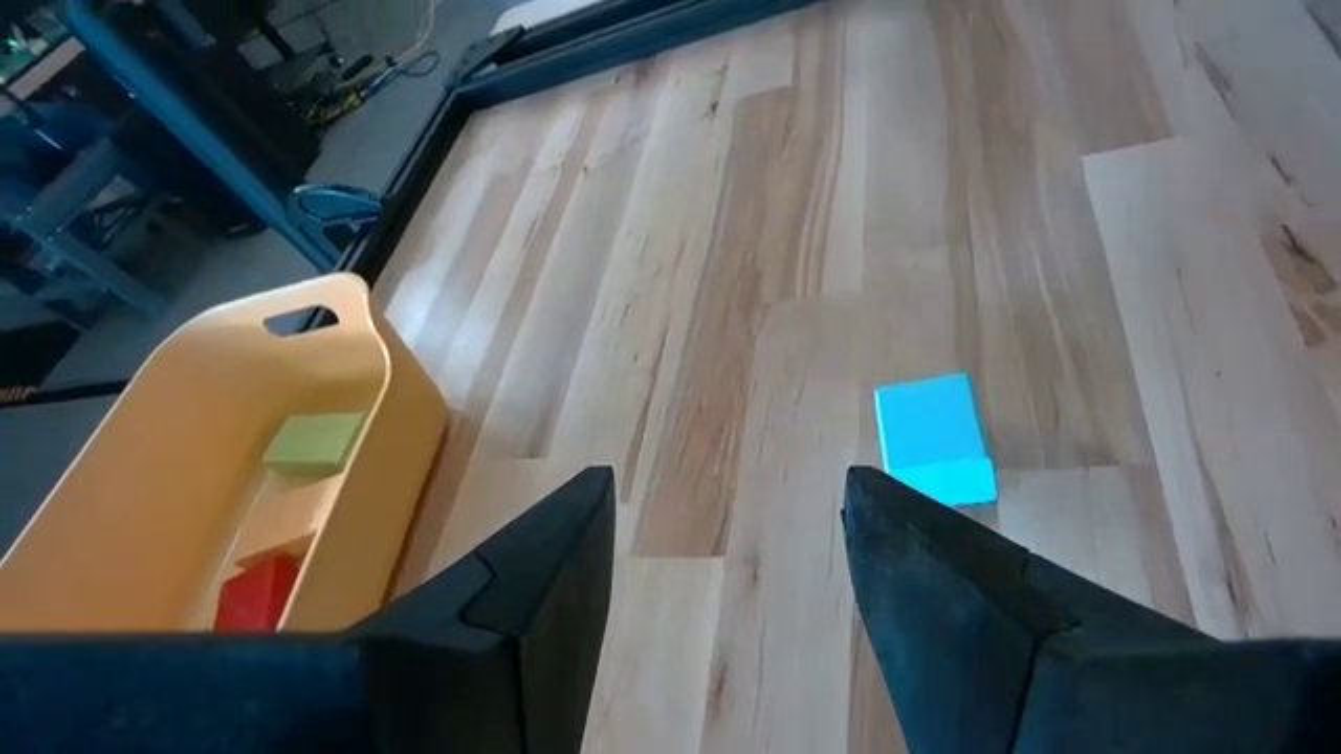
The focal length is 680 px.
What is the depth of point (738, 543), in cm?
23.7
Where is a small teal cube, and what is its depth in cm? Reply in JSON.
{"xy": [933, 438], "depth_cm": 19.9}
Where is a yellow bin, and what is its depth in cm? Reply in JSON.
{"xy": [191, 449], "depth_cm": 33.7}
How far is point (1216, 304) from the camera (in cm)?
21.8
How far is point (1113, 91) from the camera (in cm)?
29.0
